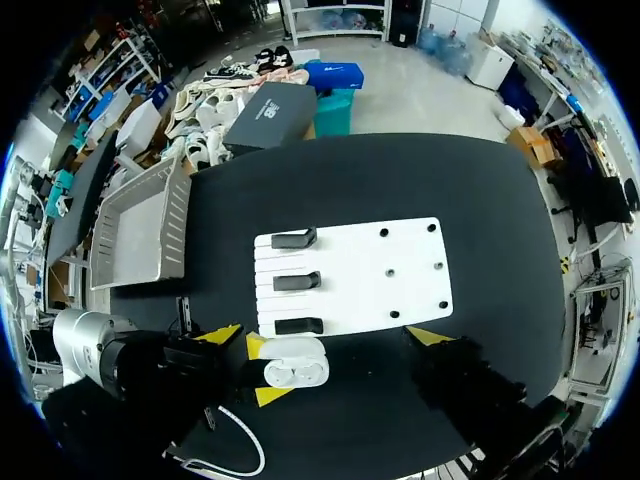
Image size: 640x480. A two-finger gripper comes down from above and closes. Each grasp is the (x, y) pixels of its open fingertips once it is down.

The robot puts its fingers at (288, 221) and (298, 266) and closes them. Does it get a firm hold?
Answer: Yes

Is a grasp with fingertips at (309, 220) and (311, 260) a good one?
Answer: Yes

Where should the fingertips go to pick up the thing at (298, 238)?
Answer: [[295, 229], [297, 256]]

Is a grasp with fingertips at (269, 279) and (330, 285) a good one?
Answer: Yes

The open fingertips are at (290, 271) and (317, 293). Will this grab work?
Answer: No

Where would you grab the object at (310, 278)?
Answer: [[297, 269], [300, 297]]

